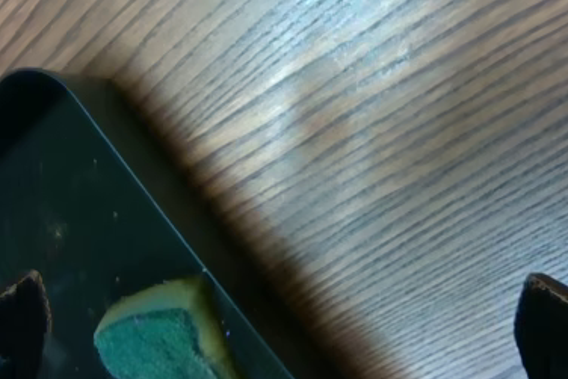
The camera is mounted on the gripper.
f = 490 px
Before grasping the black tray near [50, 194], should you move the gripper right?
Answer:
No
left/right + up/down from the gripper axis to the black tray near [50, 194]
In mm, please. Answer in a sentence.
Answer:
It's 118 mm to the left and 67 mm down in the gripper's frame.
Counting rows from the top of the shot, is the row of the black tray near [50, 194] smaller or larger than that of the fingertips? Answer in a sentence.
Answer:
The row number is smaller for the black tray near [50, 194].
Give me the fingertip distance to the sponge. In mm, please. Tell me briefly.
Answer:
Estimated at 147 mm.
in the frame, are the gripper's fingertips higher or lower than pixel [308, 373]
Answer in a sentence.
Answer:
The gripper's fingertips are higher in the frame.
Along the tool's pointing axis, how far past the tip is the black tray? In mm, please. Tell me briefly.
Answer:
138 mm ahead.
